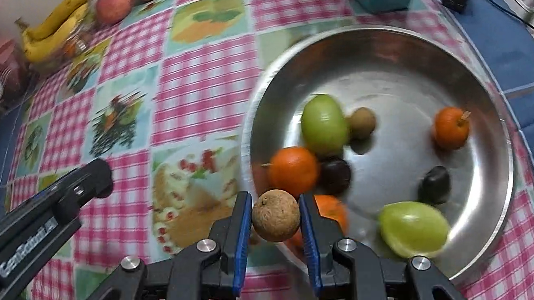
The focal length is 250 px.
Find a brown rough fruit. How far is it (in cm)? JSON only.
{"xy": [274, 214], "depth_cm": 10.6}
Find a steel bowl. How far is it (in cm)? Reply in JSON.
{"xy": [391, 72], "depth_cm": 21.3}
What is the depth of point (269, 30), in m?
0.267
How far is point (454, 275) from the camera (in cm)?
11.0
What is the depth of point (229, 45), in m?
0.267
